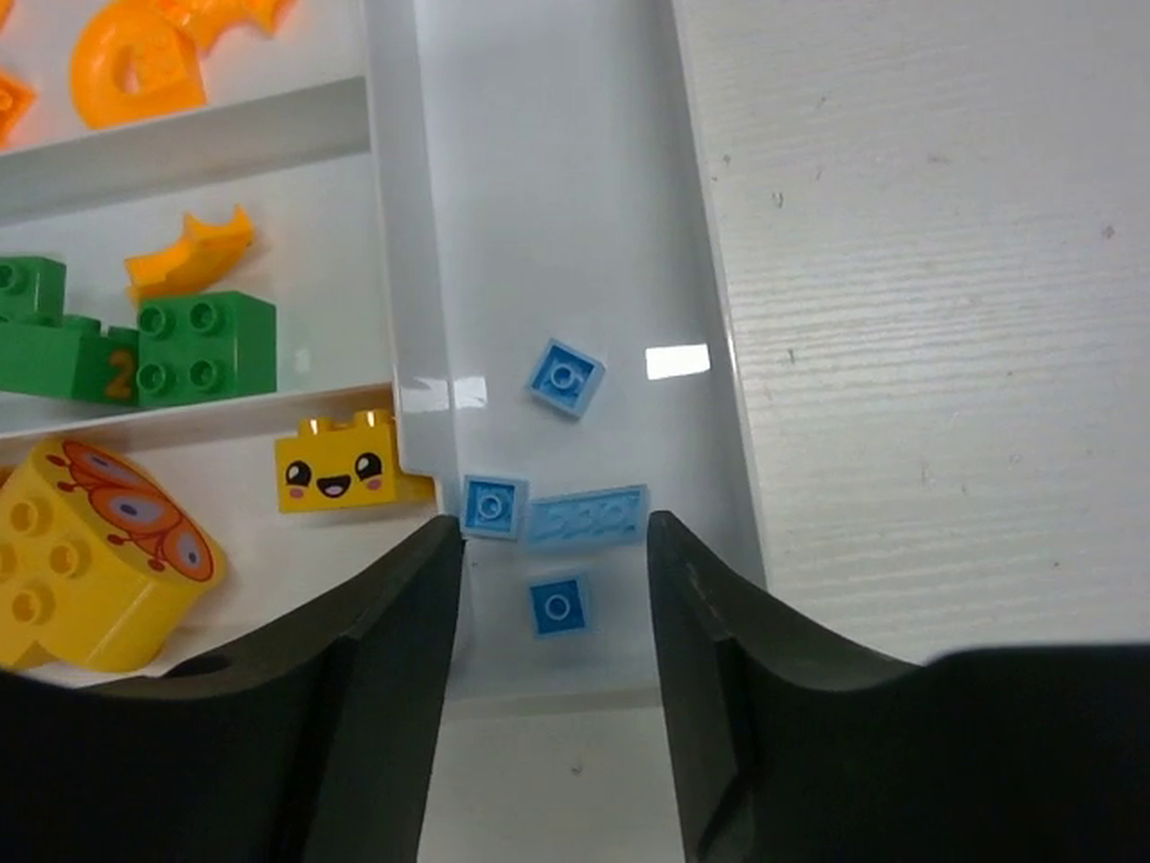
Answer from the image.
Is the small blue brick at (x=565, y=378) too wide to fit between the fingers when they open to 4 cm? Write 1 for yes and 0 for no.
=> 0
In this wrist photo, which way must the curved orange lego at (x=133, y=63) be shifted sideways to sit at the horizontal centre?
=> right
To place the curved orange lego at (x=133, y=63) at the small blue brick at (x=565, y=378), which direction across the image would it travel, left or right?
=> right
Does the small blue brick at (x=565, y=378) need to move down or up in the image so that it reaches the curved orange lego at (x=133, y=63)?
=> up
